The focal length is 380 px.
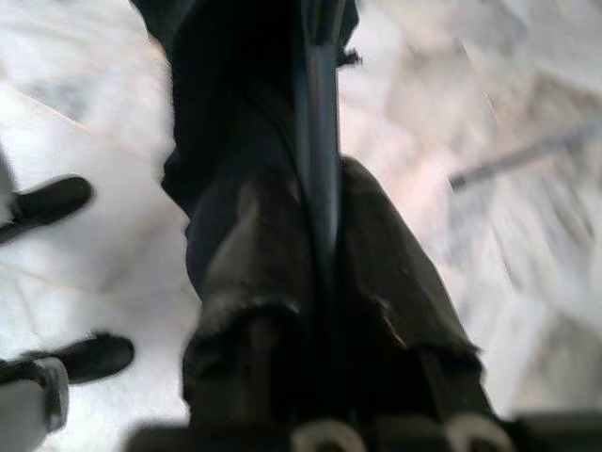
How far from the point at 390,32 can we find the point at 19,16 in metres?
0.799

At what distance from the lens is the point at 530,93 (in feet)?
3.288

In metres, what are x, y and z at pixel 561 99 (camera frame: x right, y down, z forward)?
(0.707, -0.331, 1.024)

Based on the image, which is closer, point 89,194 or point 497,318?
point 89,194

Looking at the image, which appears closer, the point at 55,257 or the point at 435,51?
the point at 55,257

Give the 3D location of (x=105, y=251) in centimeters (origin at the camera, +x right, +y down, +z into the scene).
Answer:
(-35.1, 5.5, 68.1)

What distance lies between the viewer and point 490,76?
3.220 ft

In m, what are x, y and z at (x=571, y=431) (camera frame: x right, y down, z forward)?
(0.044, 0.034, 0.061)

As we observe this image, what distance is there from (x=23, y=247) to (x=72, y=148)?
0.646 ft

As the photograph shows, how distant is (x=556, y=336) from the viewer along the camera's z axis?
2.903 feet

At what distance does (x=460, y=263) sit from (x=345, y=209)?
34.60 inches

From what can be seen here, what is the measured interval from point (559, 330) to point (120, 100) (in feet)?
3.602

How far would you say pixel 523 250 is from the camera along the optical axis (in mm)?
910

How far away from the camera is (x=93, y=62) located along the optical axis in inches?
29.85

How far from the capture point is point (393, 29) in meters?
0.942

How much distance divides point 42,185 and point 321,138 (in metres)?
0.758

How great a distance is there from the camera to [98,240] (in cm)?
68.1

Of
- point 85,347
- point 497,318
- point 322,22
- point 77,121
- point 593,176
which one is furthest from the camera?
point 593,176

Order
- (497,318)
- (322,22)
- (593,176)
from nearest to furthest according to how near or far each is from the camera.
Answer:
1. (322,22)
2. (497,318)
3. (593,176)

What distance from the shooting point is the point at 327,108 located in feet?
0.236

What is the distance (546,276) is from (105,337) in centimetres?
96.2

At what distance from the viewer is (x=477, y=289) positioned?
865 millimetres

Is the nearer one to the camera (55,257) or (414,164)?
(55,257)
